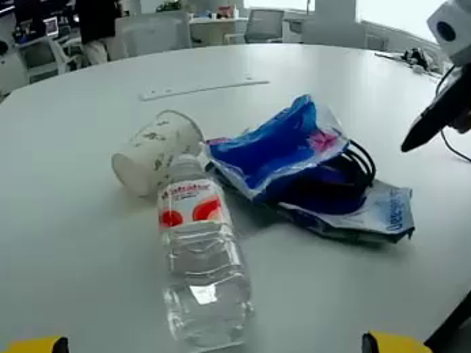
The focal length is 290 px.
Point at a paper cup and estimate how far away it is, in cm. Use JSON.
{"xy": [141, 164], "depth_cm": 26.1}
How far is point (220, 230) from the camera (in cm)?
18.2
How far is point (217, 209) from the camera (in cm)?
19.3
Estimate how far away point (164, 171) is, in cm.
27.0
